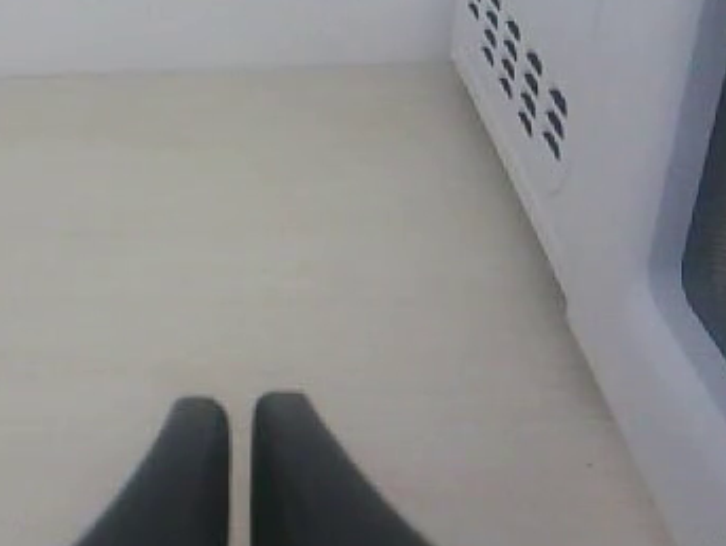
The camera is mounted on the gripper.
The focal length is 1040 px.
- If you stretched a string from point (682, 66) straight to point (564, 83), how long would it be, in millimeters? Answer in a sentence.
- distance from point (682, 66) to point (564, 83) is roughly 90 mm
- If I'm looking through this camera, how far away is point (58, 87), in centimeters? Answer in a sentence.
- The camera sees point (58, 87) at a depth of 59.7 cm.
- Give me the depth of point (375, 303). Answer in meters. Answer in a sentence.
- The range from the camera to point (375, 303) is 0.432 m.
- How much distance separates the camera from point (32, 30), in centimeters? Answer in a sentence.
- Along the camera's viewing axis, point (32, 30) is 59.3 cm out.
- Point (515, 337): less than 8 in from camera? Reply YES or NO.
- NO
